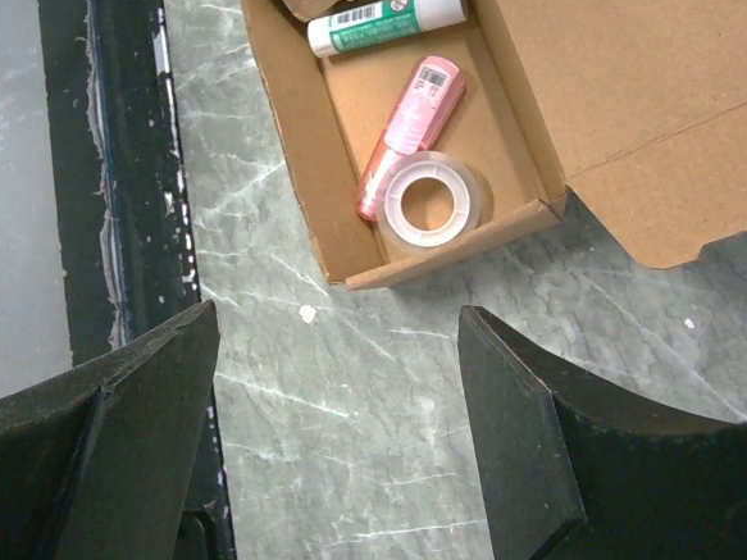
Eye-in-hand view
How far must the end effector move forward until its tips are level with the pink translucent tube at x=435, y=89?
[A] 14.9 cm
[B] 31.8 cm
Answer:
A
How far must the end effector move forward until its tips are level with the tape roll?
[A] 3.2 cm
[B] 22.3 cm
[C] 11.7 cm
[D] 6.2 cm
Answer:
C
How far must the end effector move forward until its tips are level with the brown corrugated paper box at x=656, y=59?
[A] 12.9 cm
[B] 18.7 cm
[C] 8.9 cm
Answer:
C
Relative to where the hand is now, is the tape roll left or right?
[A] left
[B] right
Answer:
B
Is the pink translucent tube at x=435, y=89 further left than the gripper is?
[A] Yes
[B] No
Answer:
B
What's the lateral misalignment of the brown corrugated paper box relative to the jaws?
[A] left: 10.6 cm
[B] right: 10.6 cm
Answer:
B
